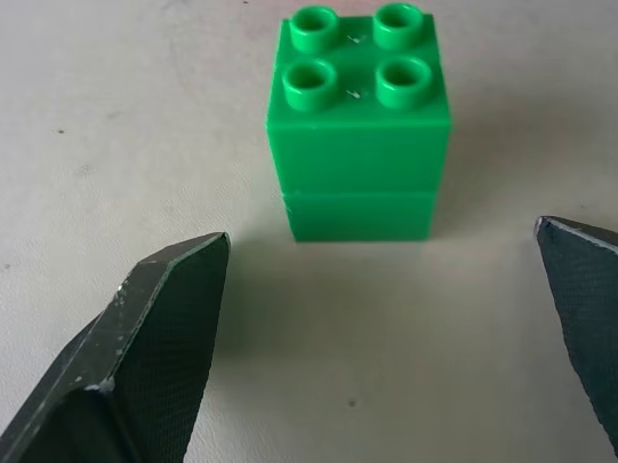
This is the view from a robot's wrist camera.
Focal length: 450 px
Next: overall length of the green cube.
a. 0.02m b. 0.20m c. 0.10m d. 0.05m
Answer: d
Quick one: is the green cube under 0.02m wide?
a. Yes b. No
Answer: b
